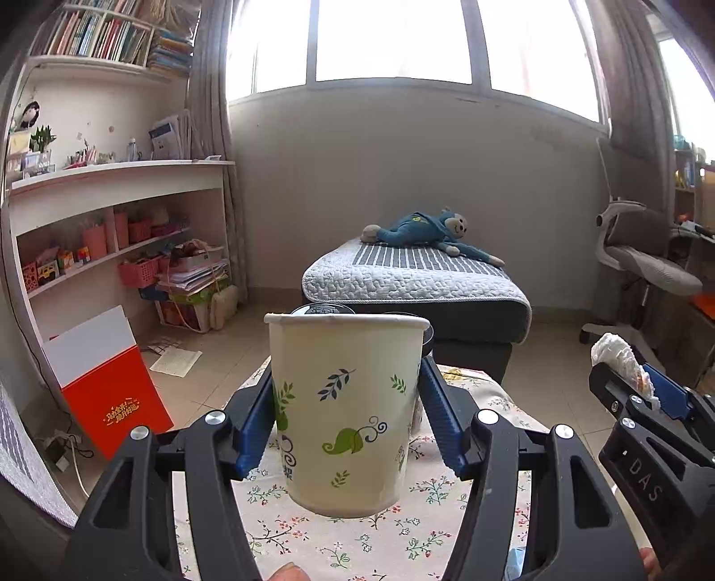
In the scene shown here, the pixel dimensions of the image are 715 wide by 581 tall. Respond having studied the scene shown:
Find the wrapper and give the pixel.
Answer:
[615, 358]

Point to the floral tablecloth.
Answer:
[340, 541]

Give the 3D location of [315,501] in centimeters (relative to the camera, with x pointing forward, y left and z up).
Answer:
(8.0, 1.3, -7.5)

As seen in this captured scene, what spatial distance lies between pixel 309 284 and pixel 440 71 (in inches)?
43.70

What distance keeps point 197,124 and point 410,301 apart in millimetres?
1236

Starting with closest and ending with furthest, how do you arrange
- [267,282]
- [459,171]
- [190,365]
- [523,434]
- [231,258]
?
[523,434] → [190,365] → [459,171] → [231,258] → [267,282]

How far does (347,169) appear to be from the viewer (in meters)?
1.10

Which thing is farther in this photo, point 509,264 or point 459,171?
point 509,264

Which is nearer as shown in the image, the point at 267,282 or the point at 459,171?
the point at 459,171

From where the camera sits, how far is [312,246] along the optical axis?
4.136 feet

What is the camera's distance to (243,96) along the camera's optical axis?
1031mm

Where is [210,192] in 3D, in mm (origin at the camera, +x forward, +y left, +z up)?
(1098, 659, 481)

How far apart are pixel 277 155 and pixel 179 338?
0.94 m

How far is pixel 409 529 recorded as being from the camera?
221 mm

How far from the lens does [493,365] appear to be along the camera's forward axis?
24.82 inches

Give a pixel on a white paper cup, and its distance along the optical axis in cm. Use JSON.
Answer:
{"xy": [344, 393], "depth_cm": 8.0}

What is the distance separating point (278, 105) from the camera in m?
1.03

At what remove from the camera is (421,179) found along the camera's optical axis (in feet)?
3.49

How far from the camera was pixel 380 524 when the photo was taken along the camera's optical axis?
23.0 centimetres

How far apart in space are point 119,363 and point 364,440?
674mm
